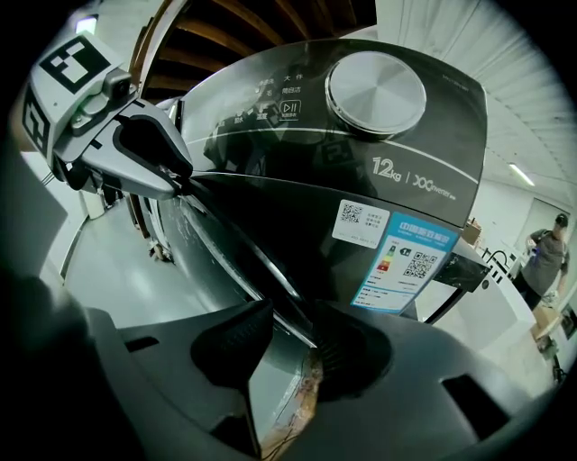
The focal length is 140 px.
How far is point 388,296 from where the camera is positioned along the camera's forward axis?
11.8cm

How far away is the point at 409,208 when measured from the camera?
0.273ft

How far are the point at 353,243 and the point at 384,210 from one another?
0.038 m

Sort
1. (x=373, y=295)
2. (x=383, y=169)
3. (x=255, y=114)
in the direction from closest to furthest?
(x=383, y=169) → (x=255, y=114) → (x=373, y=295)

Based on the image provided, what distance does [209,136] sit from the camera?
0.135 m

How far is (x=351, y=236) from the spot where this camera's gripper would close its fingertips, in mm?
76

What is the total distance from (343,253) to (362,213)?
1.58 inches

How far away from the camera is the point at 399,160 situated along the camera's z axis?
7.5 centimetres

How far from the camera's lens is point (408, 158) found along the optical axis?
0.234 ft

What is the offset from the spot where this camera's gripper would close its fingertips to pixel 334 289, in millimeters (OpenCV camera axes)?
(56, 11, 34)

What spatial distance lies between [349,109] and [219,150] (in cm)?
14.1

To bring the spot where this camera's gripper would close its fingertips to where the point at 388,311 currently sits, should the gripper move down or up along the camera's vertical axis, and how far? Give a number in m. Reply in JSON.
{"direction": "down", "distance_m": 0.040}

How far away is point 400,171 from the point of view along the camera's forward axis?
0.077 m

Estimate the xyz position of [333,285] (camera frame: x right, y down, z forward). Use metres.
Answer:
(0.046, 0.060, 0.139)

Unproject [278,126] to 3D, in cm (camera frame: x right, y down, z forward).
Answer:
(-1.1, -9.0, 10.0)

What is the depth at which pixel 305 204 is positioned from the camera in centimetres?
11.8

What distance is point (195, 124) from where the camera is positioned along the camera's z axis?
14.0 centimetres

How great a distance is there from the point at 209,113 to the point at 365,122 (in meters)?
0.177

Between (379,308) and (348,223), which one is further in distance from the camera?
(379,308)

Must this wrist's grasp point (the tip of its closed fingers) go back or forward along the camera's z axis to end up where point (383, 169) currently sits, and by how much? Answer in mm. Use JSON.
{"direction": "back", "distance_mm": 25}

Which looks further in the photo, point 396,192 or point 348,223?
point 348,223

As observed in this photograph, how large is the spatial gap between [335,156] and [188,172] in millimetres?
165

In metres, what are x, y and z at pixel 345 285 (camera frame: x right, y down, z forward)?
(0.058, 0.057, 0.132)

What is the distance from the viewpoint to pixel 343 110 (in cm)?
6.9

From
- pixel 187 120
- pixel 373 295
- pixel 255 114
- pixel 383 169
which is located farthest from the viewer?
pixel 187 120

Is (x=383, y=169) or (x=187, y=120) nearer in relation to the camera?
(x=383, y=169)

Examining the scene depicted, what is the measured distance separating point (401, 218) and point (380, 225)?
0.018m
